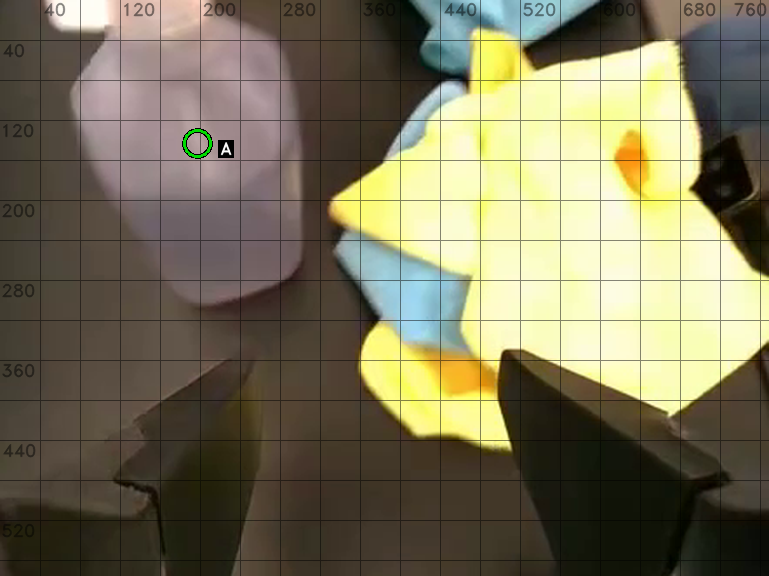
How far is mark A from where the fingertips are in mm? 144
